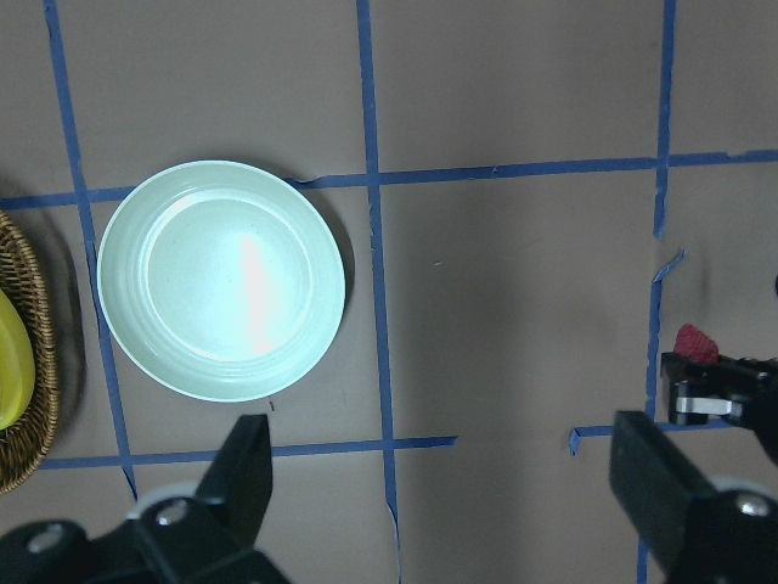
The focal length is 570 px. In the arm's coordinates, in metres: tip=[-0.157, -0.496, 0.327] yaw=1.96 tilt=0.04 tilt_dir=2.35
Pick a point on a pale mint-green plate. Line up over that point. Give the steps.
Pale mint-green plate: at (223, 282)
Spot straight below the gripper: (406, 262)
Gap right in the picture ≈ -0.154 m
Gap up in the picture ≈ -0.014 m
Picture right, in the arm's axes = (cos(yaw), sin(yaw)) = (cos(1.96), sin(1.96)) = (-0.379, 0.925)
Picture up, in the arm's axes = (-sin(yaw), cos(yaw)) = (-0.925, -0.379)
Move = gap right × picture right + gap up × picture up = -0.154 × (-0.379, 0.925) + (-0.014) × (-0.925, -0.379) = (0.071, -0.137) m
Target = tip + move = (-0.157, -0.496) + (0.071, -0.137) = (-0.086, -0.633) m
Distance to move = √(0.071² + (-0.137)²) = 0.154 m
Lined up before the move (within 0.02 m)? 0.154 ≥ 0.02, so no
